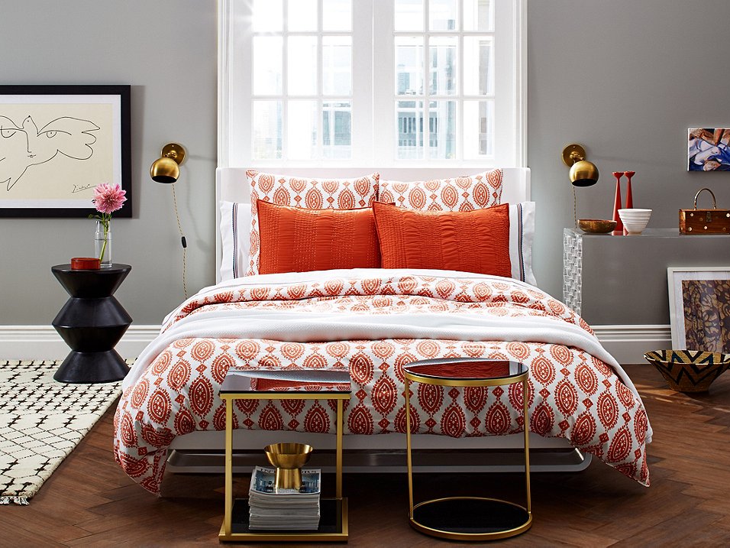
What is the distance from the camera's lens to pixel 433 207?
13.8 feet

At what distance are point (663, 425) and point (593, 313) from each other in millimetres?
1260

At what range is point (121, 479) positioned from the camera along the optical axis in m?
2.92

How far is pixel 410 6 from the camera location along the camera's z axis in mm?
4911

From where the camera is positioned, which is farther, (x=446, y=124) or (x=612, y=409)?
(x=446, y=124)

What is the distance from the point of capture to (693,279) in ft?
15.4

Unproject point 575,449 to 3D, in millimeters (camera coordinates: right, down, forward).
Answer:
(764, 635, 2945)

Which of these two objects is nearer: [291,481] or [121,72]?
[291,481]

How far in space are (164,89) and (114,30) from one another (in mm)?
444

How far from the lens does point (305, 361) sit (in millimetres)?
2646

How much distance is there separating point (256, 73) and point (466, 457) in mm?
2952

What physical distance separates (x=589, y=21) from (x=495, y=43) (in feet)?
1.86

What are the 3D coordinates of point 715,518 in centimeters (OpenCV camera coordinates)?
(110, 77, 253)

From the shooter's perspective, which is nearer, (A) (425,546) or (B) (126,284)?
(A) (425,546)

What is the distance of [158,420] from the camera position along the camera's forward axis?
2.54m

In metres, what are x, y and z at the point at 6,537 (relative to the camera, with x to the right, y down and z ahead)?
(-1.05, 0.77, 2.40)

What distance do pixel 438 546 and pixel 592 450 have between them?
2.00ft

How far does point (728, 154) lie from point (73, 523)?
13.6 ft

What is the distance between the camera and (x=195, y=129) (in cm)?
487

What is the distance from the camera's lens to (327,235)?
3.94 m

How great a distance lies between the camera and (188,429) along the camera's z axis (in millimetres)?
2574
